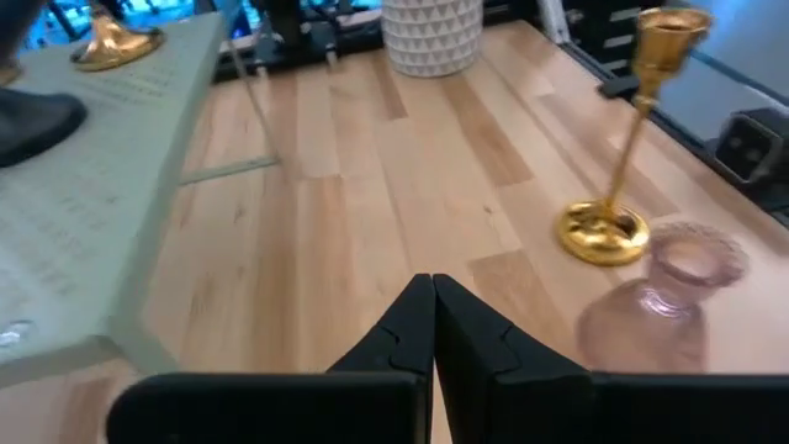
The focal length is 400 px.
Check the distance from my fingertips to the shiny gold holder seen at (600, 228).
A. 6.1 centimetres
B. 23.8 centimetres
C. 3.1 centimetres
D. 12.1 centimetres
B
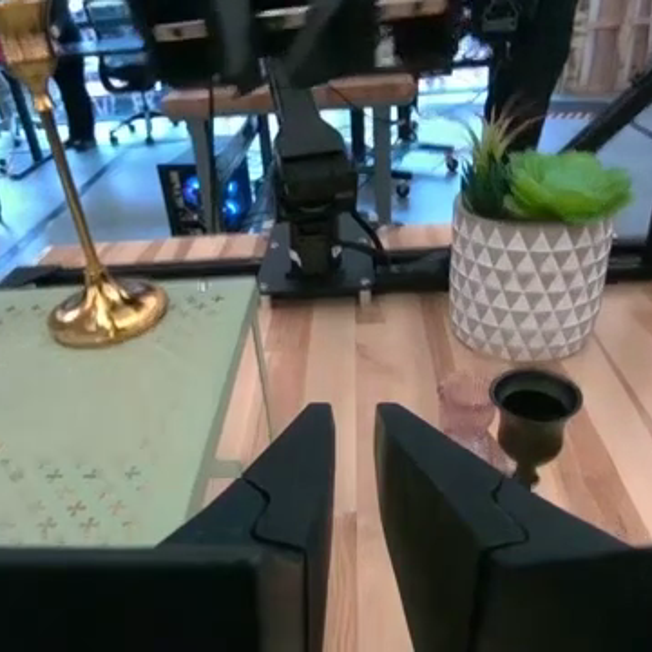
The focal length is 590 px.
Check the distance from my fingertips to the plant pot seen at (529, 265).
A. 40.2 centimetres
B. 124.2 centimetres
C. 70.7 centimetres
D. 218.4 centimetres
A
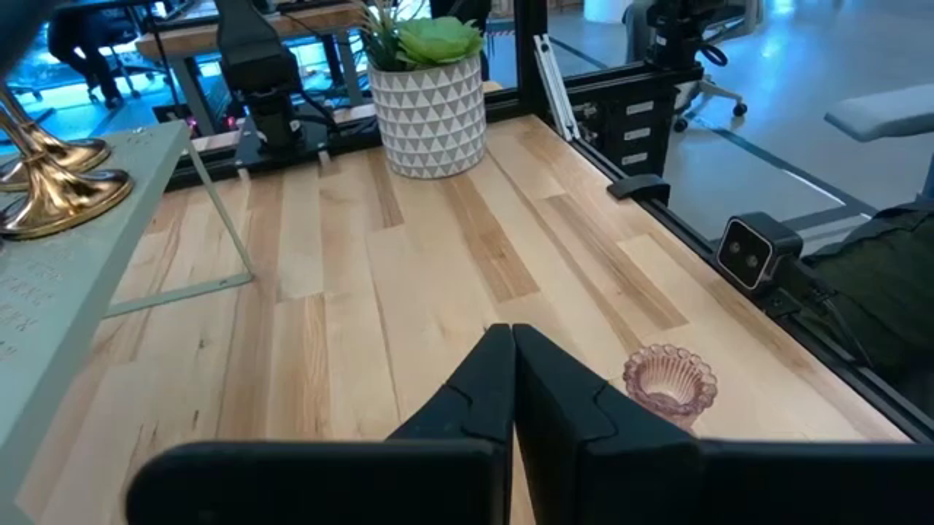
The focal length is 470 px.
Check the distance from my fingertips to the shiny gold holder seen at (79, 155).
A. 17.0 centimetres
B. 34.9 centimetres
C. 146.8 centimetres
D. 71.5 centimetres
B
